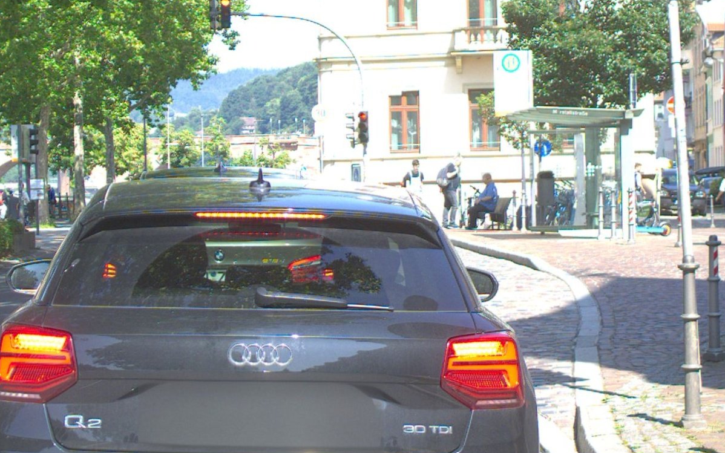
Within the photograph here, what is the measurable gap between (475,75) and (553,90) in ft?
83.6

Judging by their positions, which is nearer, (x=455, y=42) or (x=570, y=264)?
(x=570, y=264)

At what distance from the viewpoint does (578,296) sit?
23.1m

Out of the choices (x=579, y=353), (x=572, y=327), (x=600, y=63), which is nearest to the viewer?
(x=579, y=353)

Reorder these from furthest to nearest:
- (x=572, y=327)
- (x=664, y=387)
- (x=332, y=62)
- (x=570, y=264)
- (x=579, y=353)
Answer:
(x=332, y=62)
(x=570, y=264)
(x=572, y=327)
(x=579, y=353)
(x=664, y=387)

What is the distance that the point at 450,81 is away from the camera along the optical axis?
2754 inches

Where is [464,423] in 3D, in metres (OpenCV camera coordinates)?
(0.30, 0.57, 6.04)

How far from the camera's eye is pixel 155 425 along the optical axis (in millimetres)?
5892

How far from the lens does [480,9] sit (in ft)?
229

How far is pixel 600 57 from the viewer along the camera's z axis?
44019 millimetres

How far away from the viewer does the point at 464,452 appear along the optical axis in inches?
238

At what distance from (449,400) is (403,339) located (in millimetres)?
221

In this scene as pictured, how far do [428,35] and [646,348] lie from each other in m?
54.0

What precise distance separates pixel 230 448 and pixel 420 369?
1.94 ft

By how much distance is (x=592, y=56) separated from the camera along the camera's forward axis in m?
44.0

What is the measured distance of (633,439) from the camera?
10.6 meters

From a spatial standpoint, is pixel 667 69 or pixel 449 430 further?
pixel 667 69

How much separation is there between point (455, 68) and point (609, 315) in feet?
164

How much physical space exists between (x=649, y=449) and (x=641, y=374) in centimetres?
447

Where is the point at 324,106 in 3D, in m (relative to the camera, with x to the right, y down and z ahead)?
(-1.29, -4.04, 70.01)

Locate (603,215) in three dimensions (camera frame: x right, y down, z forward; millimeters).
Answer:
(4747, -227, 41023)

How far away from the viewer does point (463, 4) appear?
69891 mm
